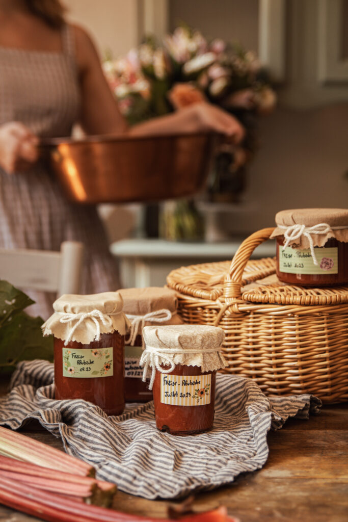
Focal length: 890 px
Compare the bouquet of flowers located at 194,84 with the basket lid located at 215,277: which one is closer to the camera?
basket lid
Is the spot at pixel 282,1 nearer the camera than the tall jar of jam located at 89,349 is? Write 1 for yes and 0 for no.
0
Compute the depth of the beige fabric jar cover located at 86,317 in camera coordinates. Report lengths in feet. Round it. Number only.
3
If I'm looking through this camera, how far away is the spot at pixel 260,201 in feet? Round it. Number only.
9
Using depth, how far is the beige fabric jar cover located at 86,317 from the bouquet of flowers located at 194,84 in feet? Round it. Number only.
5
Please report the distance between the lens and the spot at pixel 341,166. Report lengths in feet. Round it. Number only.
9
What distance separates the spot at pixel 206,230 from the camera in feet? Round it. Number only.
9
